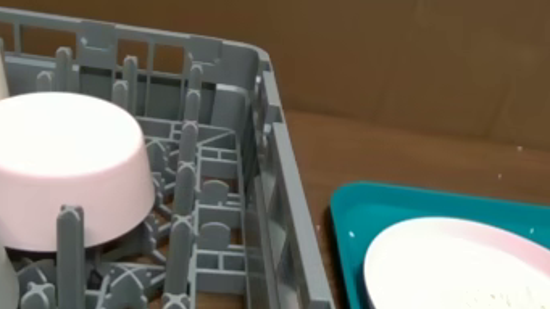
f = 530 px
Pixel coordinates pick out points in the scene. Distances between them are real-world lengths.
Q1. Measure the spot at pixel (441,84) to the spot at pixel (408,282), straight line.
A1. 0.322 meters

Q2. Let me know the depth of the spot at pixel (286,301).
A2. 0.240 meters

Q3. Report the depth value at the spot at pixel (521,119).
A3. 0.651 meters

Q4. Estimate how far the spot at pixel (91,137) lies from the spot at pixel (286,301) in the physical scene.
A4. 0.148 meters

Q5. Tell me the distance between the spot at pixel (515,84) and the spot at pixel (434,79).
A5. 0.097 meters

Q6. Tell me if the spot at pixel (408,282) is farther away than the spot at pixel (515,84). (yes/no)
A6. no

